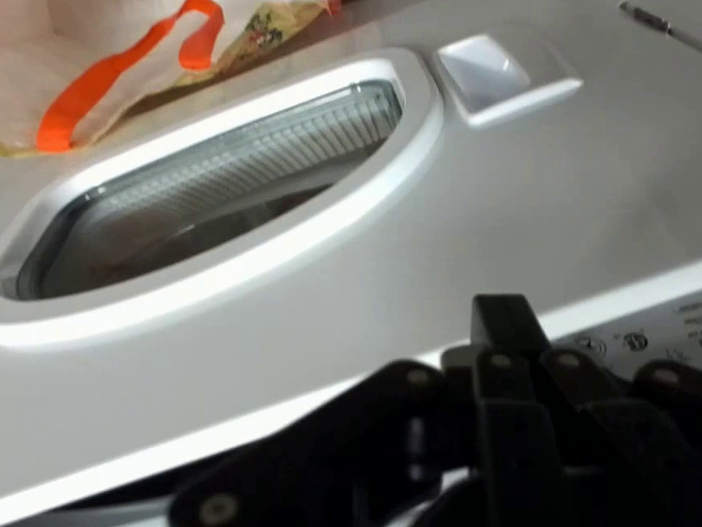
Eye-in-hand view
### If I drew a straight line from the spot at (362, 176) to the spot at (539, 183), how long would it be (inches)? Round it.
4 inches

### How do the spot at (61, 512) and the spot at (263, 478) compare, which is closer to the camera?
the spot at (263, 478)

### Depth to the spot at (482, 185), please. [inches] Round it.
12 inches

### which one closer to camera, the spot at (515, 229) or the spot at (362, 176)?
the spot at (515, 229)

### Along the viewing direction, how far away is the spot at (503, 195) (inches)? Round it.
11 inches

